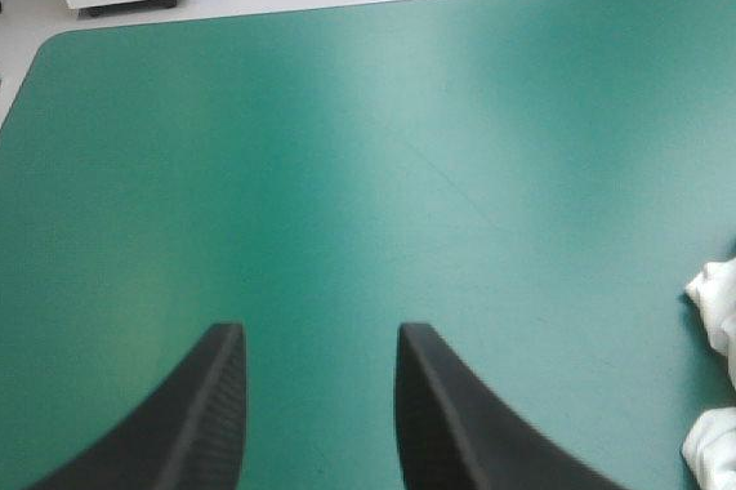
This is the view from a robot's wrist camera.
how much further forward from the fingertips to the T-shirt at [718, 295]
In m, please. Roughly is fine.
The forward offset of the T-shirt at [718, 295] from the gripper's fingertips along the approach axis is 0.26 m.

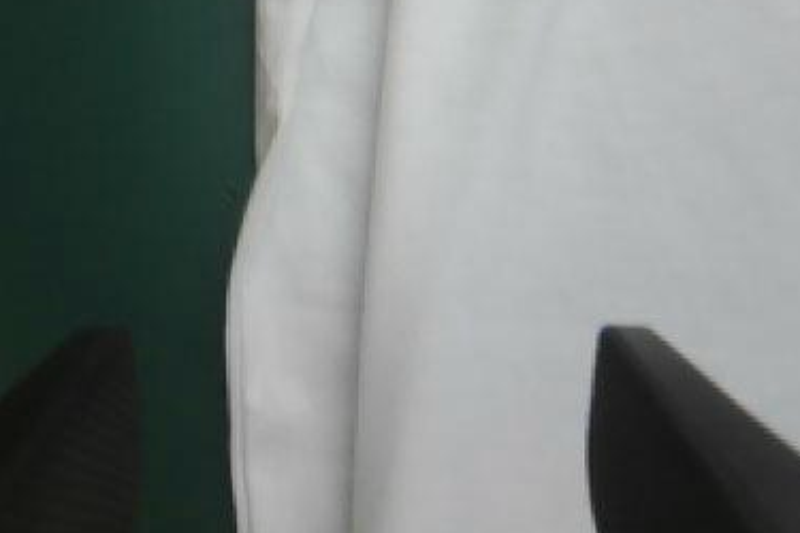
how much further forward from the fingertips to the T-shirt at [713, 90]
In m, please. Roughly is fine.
The forward offset of the T-shirt at [713, 90] from the gripper's fingertips along the approach axis is 0.16 m.

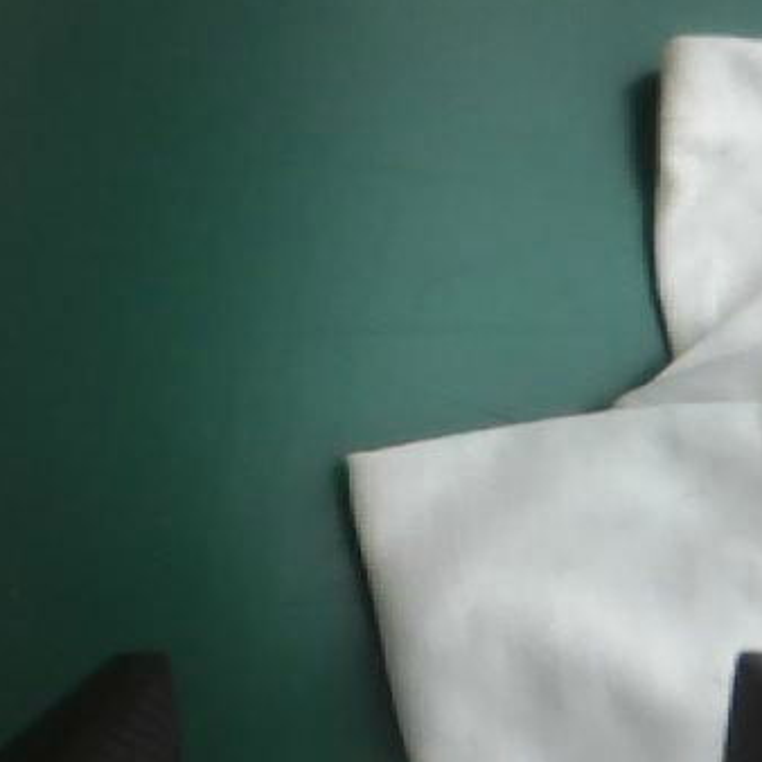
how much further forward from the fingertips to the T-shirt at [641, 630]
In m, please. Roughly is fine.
The forward offset of the T-shirt at [641, 630] from the gripper's fingertips along the approach axis is 0.08 m.

